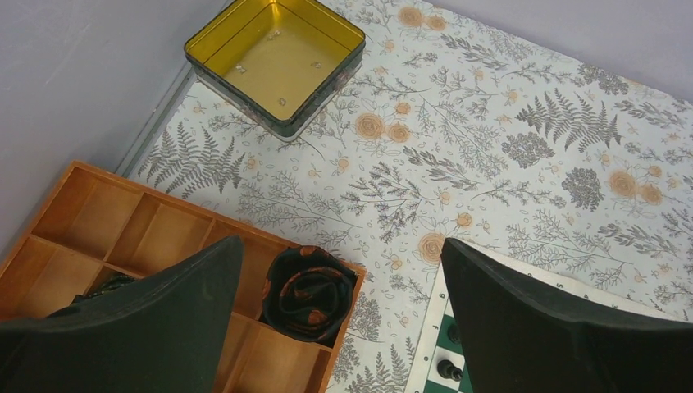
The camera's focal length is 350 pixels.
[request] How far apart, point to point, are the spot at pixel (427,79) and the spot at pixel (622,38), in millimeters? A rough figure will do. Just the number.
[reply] 278
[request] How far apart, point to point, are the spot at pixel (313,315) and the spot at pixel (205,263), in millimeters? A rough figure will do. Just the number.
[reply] 264
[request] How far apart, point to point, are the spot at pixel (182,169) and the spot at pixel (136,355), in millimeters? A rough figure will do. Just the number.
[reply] 408
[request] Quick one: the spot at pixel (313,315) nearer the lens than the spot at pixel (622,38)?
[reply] Yes.
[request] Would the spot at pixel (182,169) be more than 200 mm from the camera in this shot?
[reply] Yes.
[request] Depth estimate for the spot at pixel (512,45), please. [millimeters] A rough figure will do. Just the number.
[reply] 539
